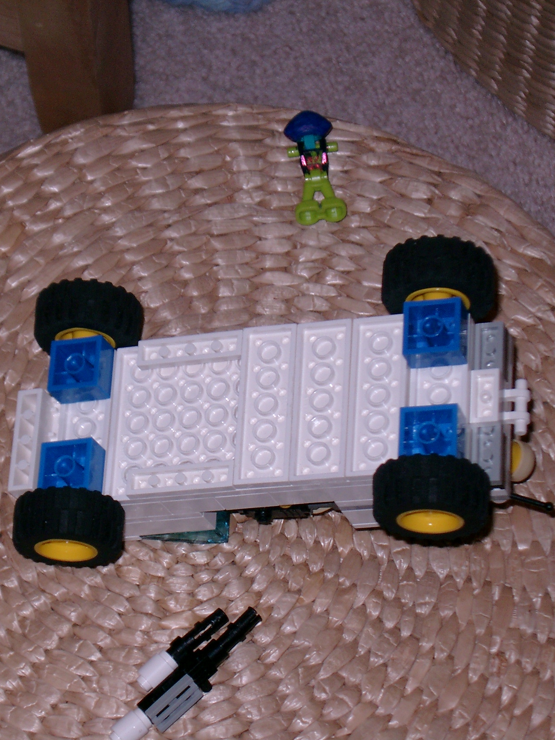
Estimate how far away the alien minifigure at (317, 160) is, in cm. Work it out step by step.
Endpoints: (307, 110), (322, 219)
Actual span ~ 3.4 cm
Span in the image = sqrt((322 - 307)**2 + (219 - 110)**2) = 110 px
Focal length ~ 2830 px
Depth = focal length * actual span / span in the image = 2830 * 3.4 / 110 = 87.5 cm
